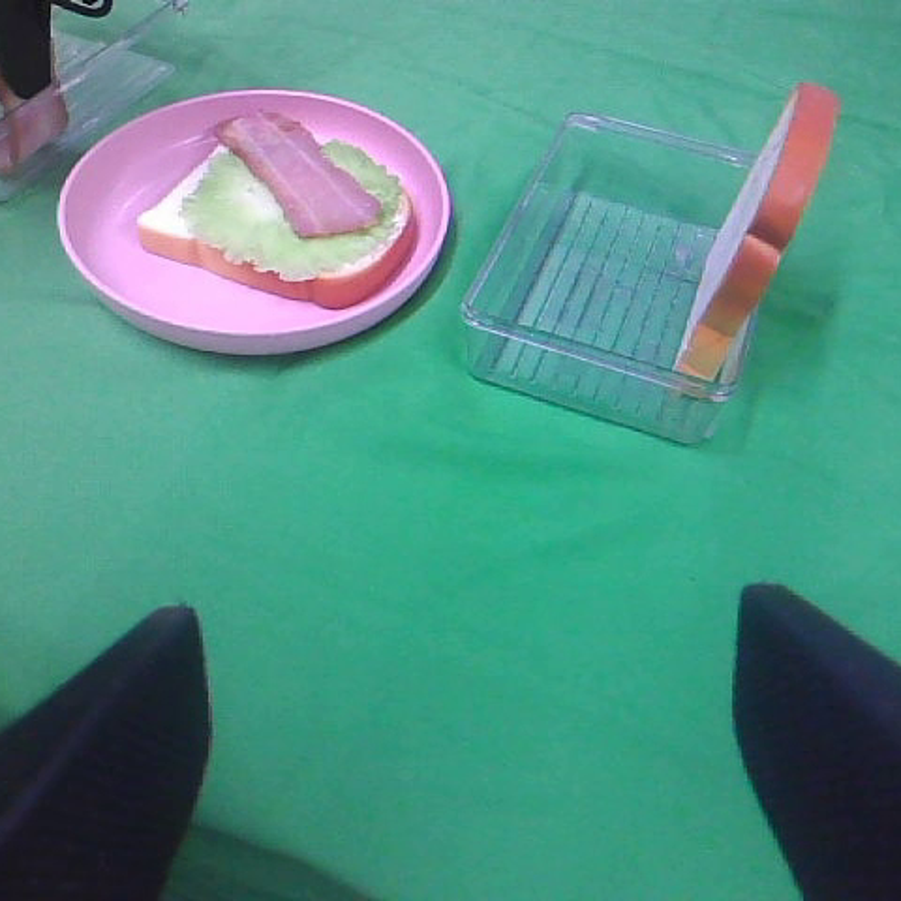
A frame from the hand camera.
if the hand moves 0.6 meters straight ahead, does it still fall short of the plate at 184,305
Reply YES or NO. NO
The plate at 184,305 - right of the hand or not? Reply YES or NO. NO
